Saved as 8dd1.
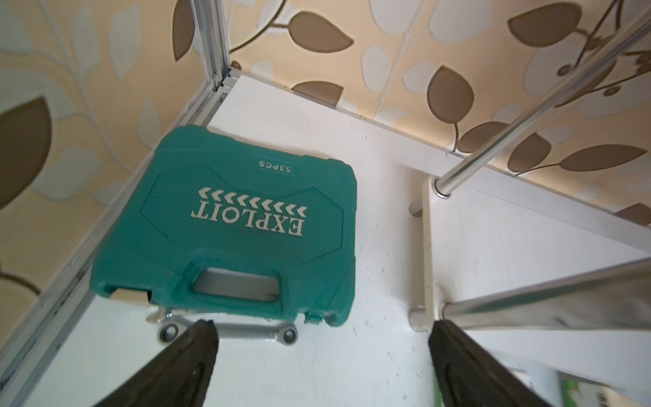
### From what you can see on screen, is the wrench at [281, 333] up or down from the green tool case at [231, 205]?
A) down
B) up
A

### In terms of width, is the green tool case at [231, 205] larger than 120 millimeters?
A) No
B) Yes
B

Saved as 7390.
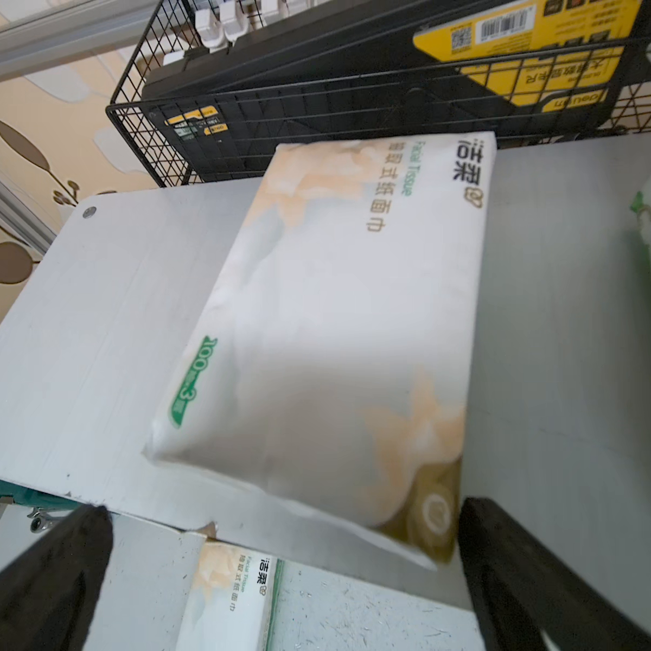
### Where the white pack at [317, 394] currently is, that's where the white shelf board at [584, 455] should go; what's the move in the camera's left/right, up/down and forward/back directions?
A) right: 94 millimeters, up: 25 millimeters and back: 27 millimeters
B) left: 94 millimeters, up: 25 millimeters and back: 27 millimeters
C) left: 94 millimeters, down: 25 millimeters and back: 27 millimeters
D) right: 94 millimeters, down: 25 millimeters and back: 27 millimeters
B

